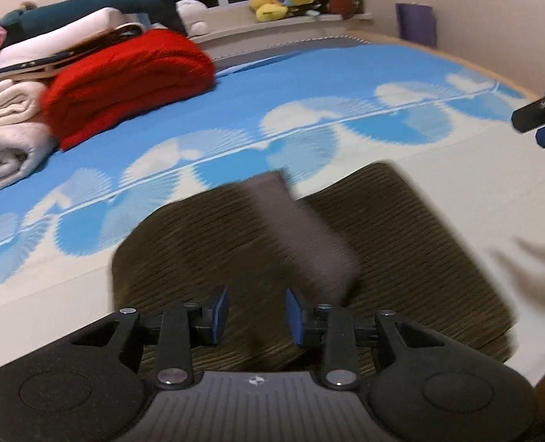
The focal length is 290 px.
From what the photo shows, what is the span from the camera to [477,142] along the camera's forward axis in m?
0.435

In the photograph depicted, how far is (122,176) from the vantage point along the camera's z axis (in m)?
0.533

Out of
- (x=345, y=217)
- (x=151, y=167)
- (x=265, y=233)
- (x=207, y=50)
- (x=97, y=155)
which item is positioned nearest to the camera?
(x=265, y=233)

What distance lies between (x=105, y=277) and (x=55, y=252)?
0.159m

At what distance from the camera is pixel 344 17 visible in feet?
4.025

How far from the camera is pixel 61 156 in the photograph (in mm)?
728

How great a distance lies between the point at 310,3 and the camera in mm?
1225

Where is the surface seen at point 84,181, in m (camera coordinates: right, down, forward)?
(-0.430, -0.093, 0.554)

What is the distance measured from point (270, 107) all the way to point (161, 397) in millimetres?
682

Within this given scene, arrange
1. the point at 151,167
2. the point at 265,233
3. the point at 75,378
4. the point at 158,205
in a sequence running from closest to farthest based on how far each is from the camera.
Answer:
the point at 75,378, the point at 265,233, the point at 158,205, the point at 151,167

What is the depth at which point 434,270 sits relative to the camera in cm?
22.8

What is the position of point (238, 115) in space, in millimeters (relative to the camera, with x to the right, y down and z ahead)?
(-78, -251, 649)

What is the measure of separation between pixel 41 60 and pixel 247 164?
85.4 centimetres

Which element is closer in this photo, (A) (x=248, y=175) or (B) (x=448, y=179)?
(B) (x=448, y=179)

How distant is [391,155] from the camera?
44.1cm

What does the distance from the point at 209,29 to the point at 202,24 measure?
43 mm

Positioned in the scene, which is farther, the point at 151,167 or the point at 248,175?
the point at 151,167

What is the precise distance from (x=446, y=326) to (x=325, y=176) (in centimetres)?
28.6

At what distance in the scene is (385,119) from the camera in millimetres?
534

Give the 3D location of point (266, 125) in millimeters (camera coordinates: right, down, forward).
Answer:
(-12, -201, 584)

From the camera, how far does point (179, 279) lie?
242mm

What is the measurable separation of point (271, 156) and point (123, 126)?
56.6cm

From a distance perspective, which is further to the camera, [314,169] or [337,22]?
[337,22]
